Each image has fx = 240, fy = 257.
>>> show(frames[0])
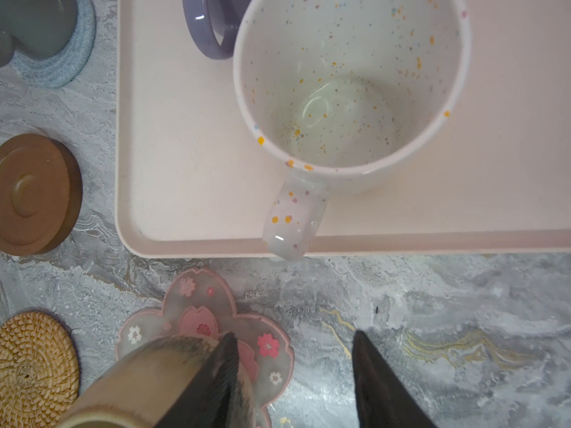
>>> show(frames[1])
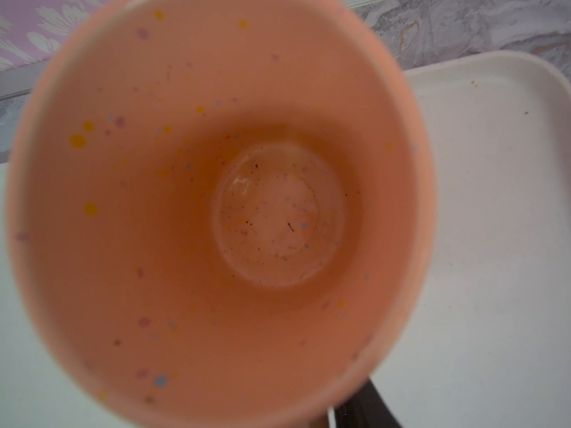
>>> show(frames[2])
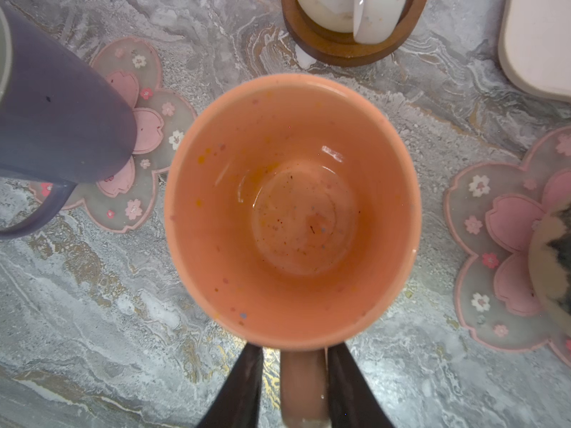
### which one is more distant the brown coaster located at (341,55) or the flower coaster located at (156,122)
The flower coaster.

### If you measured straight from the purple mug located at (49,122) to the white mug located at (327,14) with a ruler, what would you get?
About 0.176 meters.

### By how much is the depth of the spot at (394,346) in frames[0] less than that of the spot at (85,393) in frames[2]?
0.028 meters.

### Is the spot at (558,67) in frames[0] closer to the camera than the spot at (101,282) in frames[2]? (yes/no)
Yes.

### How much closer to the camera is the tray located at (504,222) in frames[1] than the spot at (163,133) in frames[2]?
0.080 meters.

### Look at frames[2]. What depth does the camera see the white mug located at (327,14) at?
About 0.155 meters.

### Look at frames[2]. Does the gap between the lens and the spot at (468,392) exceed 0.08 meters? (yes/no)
Yes.

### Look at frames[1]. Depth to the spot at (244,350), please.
About 0.077 meters.

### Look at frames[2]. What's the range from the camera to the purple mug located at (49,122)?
About 0.136 meters.

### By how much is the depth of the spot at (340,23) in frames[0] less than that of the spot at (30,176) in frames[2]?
0.035 meters.

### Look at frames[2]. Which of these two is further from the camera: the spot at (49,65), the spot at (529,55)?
The spot at (529,55).

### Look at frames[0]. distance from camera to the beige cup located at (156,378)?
About 0.127 meters.

